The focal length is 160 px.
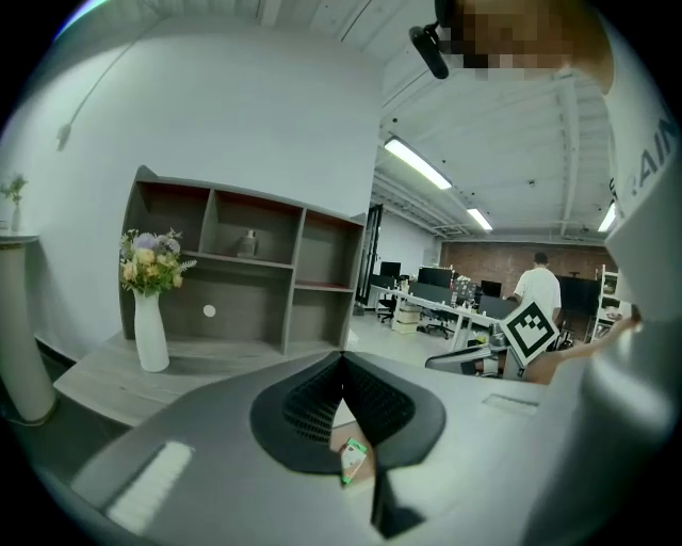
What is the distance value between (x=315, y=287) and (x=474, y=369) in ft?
1.619

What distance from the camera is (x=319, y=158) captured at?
62.4 cm

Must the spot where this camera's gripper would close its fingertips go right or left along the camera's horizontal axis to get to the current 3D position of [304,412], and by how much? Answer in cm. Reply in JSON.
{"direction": "left", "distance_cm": 2.6}

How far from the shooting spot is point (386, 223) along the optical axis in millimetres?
3655

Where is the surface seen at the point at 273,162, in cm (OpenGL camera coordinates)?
(-27.0, 44.2, -54.3)

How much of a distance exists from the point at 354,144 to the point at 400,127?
1452 millimetres

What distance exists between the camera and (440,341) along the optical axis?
8.382ft

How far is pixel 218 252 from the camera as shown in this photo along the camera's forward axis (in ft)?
1.659

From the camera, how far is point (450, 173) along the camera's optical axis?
201.7cm

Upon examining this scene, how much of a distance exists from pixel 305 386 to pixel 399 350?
2539mm

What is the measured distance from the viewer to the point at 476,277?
3636mm

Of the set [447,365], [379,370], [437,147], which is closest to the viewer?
[379,370]

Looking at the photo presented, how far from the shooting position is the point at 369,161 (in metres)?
0.746

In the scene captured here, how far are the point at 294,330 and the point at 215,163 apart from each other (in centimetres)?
75.0

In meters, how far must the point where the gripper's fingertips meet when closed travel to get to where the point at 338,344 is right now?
0.645

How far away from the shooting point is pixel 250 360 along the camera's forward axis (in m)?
0.457

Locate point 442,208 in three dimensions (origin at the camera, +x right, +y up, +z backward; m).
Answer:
(2.325, 1.464, -3.161)

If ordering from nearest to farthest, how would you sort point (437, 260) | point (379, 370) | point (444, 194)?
point (379, 370), point (444, 194), point (437, 260)

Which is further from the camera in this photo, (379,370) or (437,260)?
(437,260)

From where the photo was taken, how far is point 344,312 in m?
0.680

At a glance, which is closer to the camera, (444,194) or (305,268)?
(305,268)

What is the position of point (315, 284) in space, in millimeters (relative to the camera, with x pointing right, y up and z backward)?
(-96, -45, -617)

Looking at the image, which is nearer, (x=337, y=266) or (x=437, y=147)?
(x=337, y=266)

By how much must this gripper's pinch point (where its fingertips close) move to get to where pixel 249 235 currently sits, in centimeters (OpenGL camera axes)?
(-31.3, 18.0, -38.2)

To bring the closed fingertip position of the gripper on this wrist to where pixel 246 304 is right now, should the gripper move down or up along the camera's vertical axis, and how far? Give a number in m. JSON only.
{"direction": "down", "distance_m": 0.071}

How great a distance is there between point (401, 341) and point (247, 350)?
8.291 feet

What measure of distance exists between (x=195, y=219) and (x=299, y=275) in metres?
0.456
